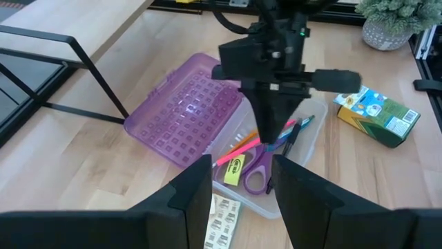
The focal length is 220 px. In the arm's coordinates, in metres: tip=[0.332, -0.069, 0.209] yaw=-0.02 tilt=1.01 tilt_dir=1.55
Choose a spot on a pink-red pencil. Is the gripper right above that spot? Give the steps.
Pink-red pencil: pixel (237, 152)
Where the gripper would land: (231, 246)
Gap right in the picture ~ 0.010 m
Gap up in the picture ~ 0.121 m
Picture right, in the arm's axes = (cos(yaw), sin(yaw)) = (cos(-0.02), sin(-0.02)) = (1.000, -0.020)
Picture up, in the arm's axes = (-sin(yaw), cos(yaw)) = (0.020, 1.000)
Move = gap right * picture right + gap up * picture up = 0.010 * (1.000, -0.020) + 0.121 * (0.020, 1.000) = (0.012, 0.121) m
New position = tip + move = (0.332, -0.069) + (0.012, 0.121) = (0.344, 0.052) m
Length of the move = sqrt(0.012**2 + 0.121**2) = 0.122 m
Lined up (within 0.02 m)? 0.122 >= 0.02, so no
